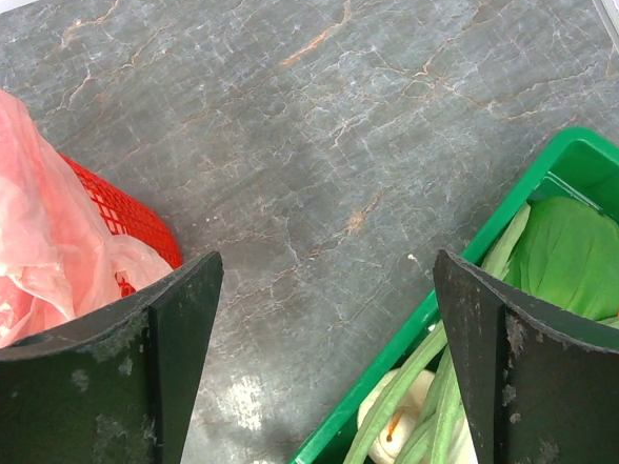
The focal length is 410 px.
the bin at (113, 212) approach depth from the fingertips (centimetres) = 8.6
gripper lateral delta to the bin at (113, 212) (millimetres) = left 136
